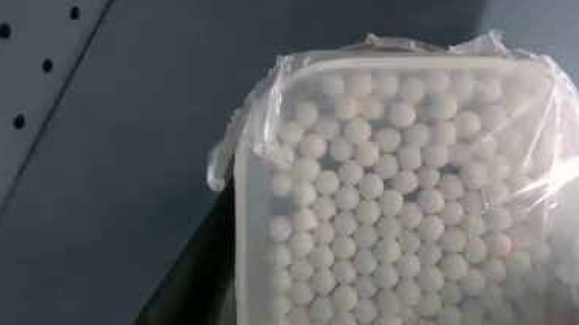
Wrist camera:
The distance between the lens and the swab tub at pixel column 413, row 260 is 101 mm.
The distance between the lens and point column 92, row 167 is 219 mm.
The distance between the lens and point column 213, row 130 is 217 mm.
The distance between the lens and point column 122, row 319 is 193 mm.
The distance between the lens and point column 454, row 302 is 100 mm.
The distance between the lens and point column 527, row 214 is 97 mm.
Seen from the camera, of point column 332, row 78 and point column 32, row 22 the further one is point column 32, row 22.
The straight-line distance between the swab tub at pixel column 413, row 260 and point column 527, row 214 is 26 mm.
